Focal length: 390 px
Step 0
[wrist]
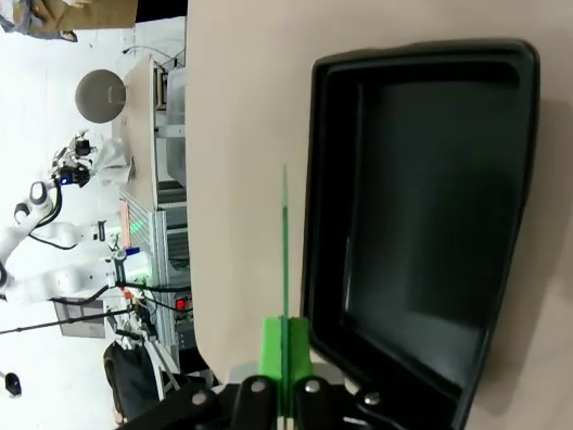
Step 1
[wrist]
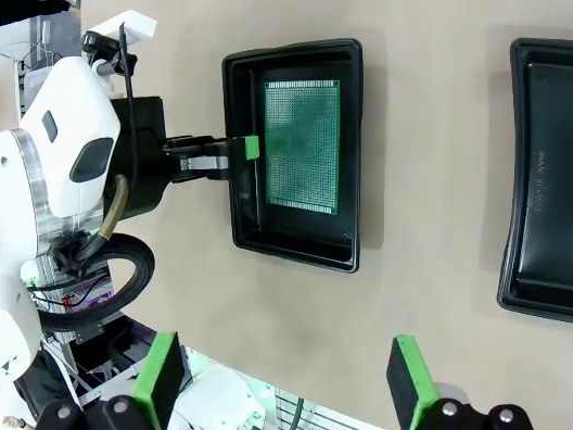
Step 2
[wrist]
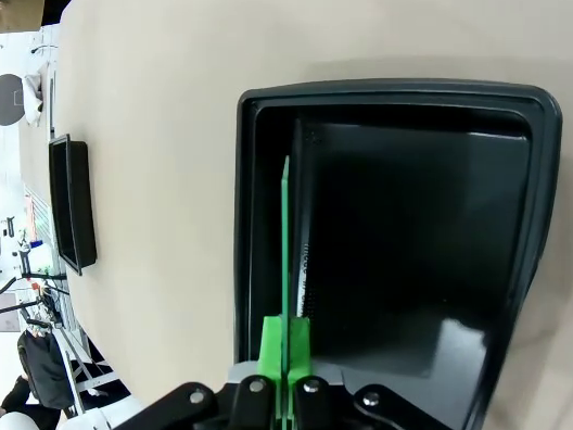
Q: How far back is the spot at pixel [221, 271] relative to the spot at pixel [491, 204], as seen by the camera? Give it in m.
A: 0.14
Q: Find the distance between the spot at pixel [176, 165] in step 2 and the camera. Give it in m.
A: 0.29
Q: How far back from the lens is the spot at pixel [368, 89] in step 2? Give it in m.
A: 0.13
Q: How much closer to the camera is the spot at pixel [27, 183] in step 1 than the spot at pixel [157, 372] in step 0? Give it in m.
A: 1.33
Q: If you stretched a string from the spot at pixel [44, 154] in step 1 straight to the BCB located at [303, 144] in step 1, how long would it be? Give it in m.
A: 0.23
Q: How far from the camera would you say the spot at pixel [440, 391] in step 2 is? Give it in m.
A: 0.15
